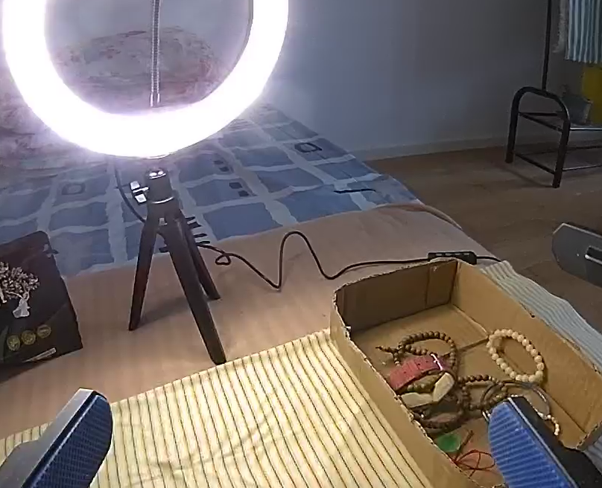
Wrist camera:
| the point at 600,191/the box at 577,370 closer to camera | The box at 577,370 |
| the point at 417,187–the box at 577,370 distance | 145 centimetres |
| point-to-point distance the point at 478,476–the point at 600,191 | 188 centimetres |
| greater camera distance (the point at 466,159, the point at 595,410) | The point at 466,159 |
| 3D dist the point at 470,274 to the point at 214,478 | 34 centimetres |
